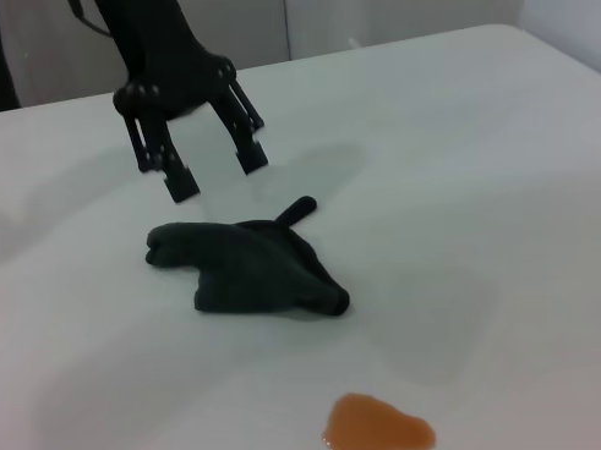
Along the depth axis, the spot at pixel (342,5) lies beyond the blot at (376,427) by 112.7 centimetres.
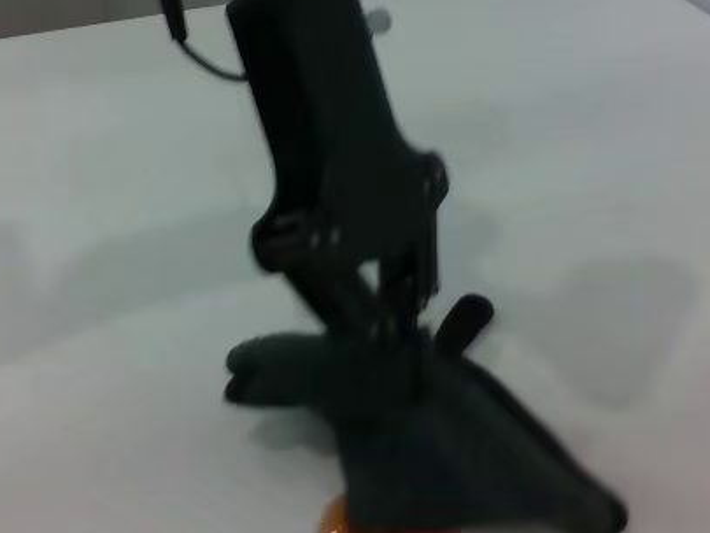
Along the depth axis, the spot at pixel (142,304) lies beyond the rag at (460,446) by 12.3 centimetres.
